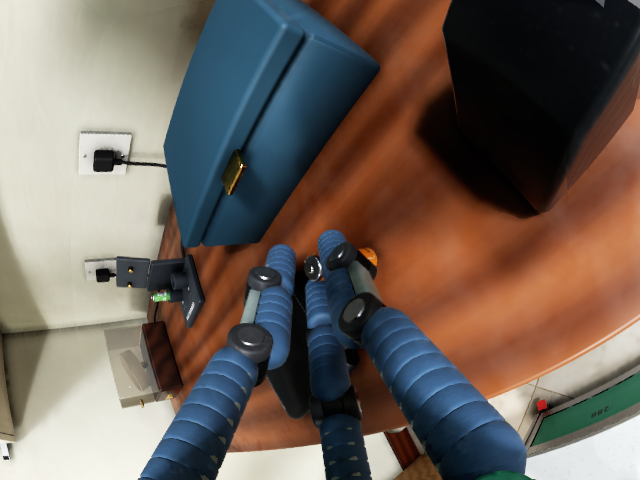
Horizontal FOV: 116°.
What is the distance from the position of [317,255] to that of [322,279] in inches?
0.52

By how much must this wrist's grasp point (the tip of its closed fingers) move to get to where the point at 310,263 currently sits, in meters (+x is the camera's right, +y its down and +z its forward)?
(-0.001, -0.004, 0.005)

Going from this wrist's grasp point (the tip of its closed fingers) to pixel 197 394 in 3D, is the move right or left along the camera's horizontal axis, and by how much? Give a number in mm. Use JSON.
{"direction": "left", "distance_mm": 27}

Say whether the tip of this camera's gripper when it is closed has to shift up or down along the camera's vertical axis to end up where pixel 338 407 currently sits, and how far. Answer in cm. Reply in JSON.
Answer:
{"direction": "down", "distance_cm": 4.4}

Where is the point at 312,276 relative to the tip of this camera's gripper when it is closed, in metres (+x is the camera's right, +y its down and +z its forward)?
(0.000, 0.003, 0.004)

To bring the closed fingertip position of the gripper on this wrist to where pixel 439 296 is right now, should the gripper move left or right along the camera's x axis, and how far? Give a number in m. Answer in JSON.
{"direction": "right", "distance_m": 0.071}

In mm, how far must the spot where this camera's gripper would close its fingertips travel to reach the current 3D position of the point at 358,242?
55

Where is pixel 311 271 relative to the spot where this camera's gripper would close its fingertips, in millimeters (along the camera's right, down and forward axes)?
(0, 0, 2)

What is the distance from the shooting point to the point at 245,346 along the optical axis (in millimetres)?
90

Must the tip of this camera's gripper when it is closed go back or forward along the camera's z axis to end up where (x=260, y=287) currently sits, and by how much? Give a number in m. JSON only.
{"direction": "back", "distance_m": 0.038}

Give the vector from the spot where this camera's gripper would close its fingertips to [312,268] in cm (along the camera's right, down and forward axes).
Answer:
(0.1, -0.2, 0.2)

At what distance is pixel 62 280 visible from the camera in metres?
0.585

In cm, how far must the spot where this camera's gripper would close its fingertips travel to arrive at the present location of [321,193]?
8.6

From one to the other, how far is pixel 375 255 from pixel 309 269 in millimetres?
48

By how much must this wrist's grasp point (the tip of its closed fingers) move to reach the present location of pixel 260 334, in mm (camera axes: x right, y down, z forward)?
(-14, 13, -69)

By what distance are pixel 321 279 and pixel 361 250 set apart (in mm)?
36

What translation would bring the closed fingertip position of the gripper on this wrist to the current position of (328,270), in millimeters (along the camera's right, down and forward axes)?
(8, -4, -34)

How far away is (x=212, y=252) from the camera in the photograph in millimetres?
406

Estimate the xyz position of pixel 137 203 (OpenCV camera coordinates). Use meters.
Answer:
(-0.346, -0.069, 0.532)

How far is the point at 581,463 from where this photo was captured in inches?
16.42
